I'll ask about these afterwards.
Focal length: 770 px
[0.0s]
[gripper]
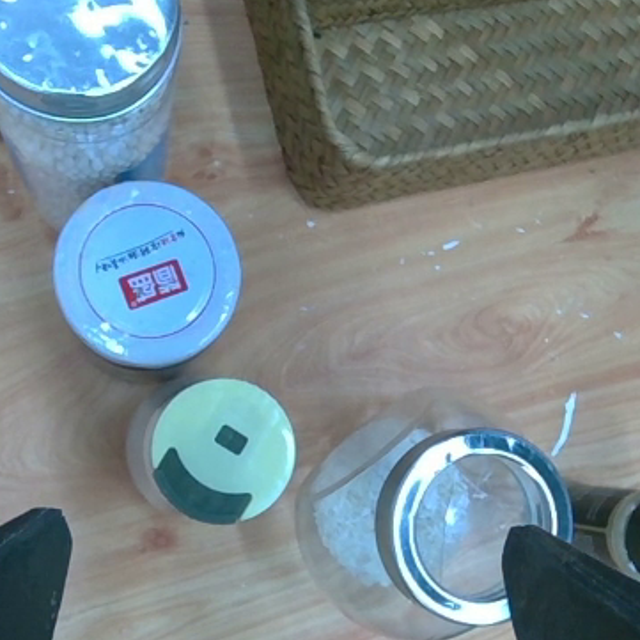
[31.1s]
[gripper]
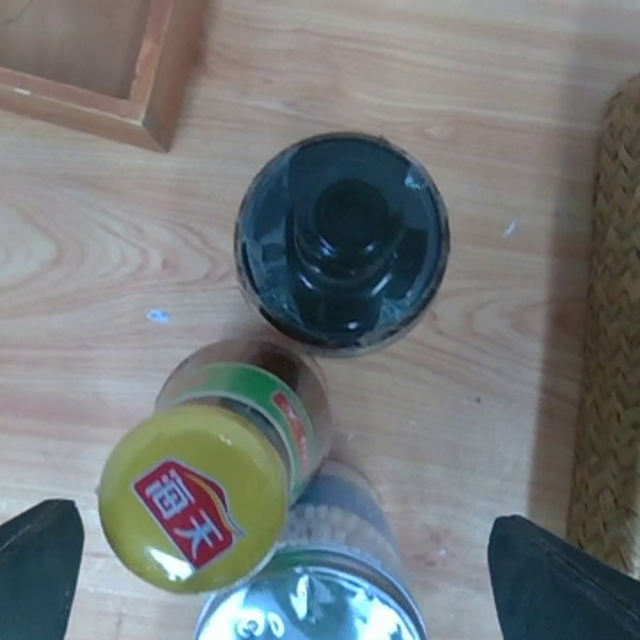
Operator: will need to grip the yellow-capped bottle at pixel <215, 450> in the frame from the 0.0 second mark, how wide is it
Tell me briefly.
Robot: Looks like 4.7 cm.
